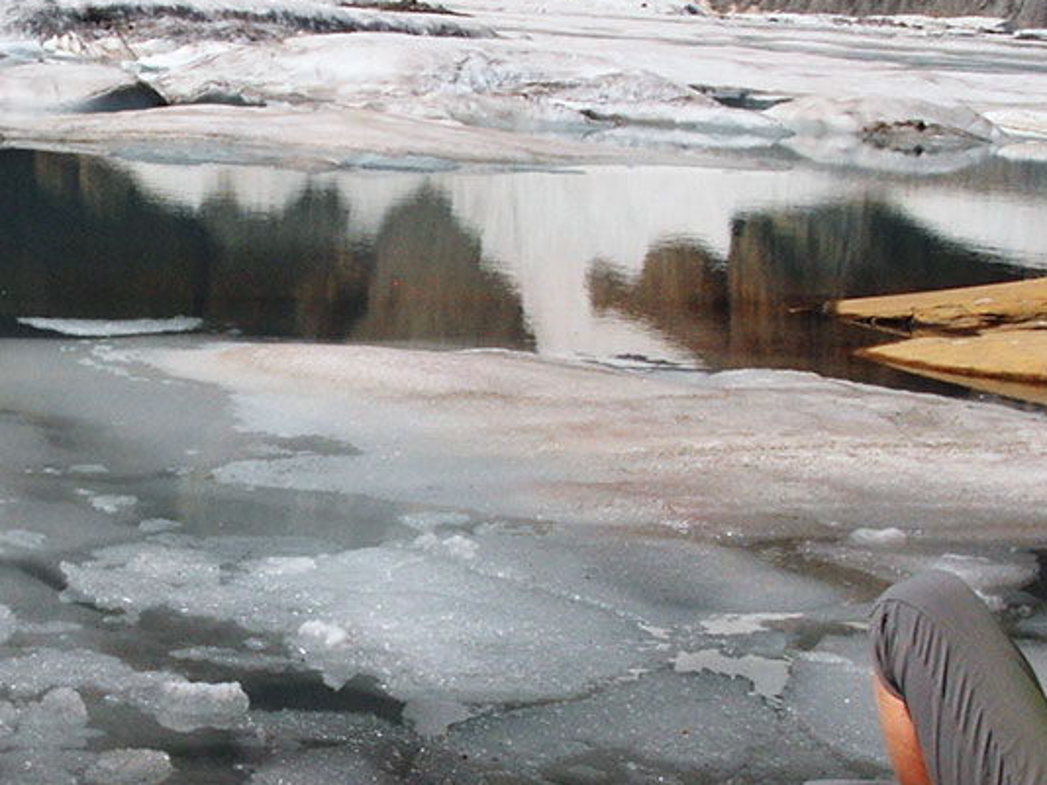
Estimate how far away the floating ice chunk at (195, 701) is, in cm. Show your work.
Opposite edges: (150, 703), (250, 711)
Physical size ≈ 19.3 cm
Size in pixels = √((250 − 150)² + (711 − 703)²) = 100 px
Focal length ≈ 2120 px
Distance from the camera = focal length × physical size / size in pixels = 2120 × 19.3 / 100 = 409.2 cm
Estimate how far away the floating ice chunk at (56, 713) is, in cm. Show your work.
Opposite edges: (16, 718), (89, 718)
Physical size ≈ 13.7 cm
Size in pixels = 89 − 16 = 73 px
Distance from the camera = focal length × physical size / size in pixels = 2120 × 13.7 / 73 = 397.9 cm
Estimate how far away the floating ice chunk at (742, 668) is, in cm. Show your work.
Opposite edges: (673, 665), (789, 681)
Physical size ≈ 24.9 cm
Size in pixels = √((789 − 673)² + (681 − 665)²) = 117 px
Distance from the camera = focal length × physical size / size in pixels = 2120 × 24.9 / 117 = 451.2 cm
